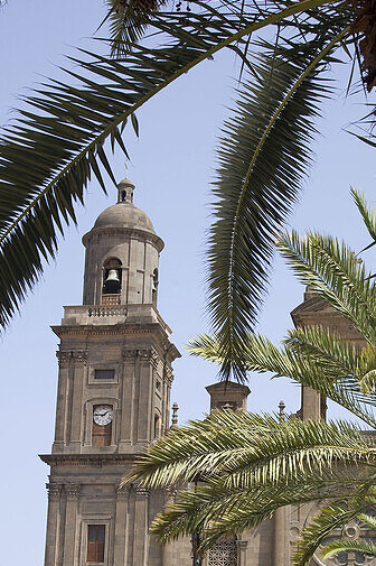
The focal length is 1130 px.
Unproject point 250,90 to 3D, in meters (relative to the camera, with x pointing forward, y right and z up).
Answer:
(8.25, 0.45, 1.36)

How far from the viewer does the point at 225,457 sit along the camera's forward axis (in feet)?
41.2

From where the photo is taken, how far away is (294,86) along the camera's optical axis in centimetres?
763

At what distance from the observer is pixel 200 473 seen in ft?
42.7

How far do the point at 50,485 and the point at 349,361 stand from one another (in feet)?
120

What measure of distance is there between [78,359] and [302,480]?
123 ft

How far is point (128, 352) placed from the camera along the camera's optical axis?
164 feet

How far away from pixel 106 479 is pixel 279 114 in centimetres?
4070

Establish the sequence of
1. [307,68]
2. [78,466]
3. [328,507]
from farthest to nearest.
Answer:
[78,466] → [328,507] → [307,68]

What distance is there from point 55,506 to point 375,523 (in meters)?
30.1

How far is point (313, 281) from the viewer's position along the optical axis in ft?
44.1

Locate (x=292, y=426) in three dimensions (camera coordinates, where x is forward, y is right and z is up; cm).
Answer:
(1306, 122, -167)

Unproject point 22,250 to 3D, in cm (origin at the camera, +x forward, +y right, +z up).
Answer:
(654, -93, 18)

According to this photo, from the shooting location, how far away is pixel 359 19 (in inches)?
195

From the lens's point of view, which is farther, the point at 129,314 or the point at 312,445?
the point at 129,314

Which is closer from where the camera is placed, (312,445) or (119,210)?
(312,445)

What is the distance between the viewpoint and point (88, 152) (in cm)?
653

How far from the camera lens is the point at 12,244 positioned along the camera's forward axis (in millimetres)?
6543

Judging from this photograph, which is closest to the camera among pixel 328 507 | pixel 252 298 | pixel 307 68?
pixel 307 68

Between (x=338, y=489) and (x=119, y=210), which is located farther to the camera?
(x=119, y=210)

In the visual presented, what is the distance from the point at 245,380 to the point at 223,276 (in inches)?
38.5

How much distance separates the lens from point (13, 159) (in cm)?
648

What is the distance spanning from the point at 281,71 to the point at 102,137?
2066 mm
